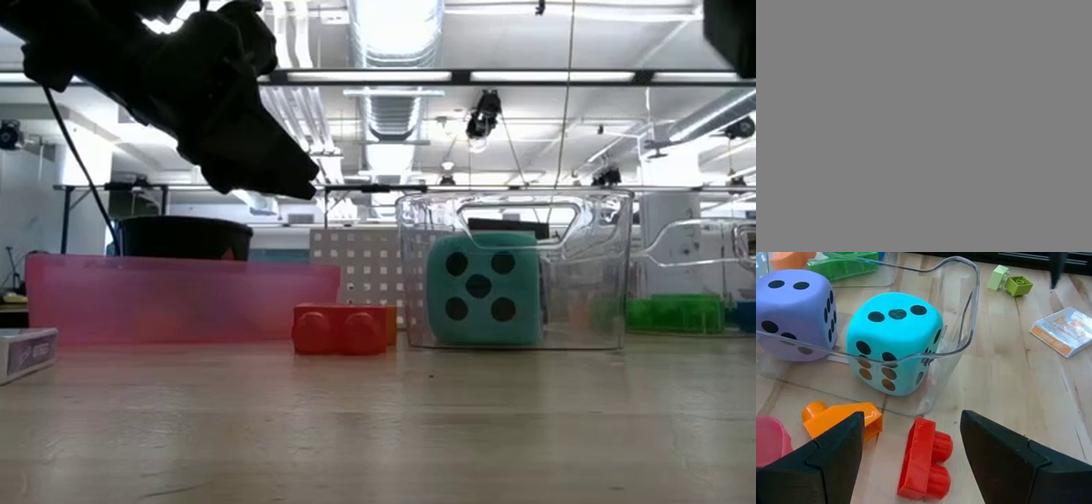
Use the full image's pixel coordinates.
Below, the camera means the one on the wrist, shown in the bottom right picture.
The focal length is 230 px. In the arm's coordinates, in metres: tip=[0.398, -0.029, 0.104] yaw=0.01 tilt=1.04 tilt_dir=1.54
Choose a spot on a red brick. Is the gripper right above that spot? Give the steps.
Red brick: at (923, 458)
Where the gripper would land: (899, 478)
Gap right in the image ≈ 0.019 m
Gap up in the image ≈ 0.014 m
Image right, in the arm's axes = (cos(yaw), sin(yaw)) = (cos(0.01), sin(0.01)) = (1.000, 0.010)
Image up, in the arm's axes = (-sin(yaw), cos(yaw)) = (-0.010, 1.000)
Move = gap right * image right + gap up * image up = 0.019 * (1.000, 0.010) + 0.014 * (-0.010, 1.000) = (0.019, 0.014) m
Goal = tip + move = (0.398, -0.029) + (0.019, 0.014) = (0.417, -0.015) m
Length of the move = sqrt(0.019^2 + 0.014^2) = 0.024 m
Lined up (within 0.02 m)? 0.024 >= 0.02, so no
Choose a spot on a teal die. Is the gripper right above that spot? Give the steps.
Teal die: at (892, 341)
Where the gripper would land: (899, 478)
Gap right in the image ≈ -0.009 m
Gap up in the image ≈ 0.098 m
Image right, in the arm's axes = (cos(yaw), sin(yaw)) = (cos(0.01), sin(0.01)) = (1.000, 0.010)
Image up, in the arm's axes = (-sin(yaw), cos(yaw)) = (-0.010, 1.000)
Move = gap right * image right + gap up * image up = -0.009 * (1.000, 0.010) + 0.098 * (-0.010, 1.000) = (-0.010, 0.098) m
Goal = tip + move = (0.398, -0.029) + (-0.010, 0.098) = (0.388, 0.069) m
Length of the move = sqrt((-0.010)^2 + 0.098^2) = 0.099 m
Lined up (within 0.02 m)? 0.099 >= 0.02, so no
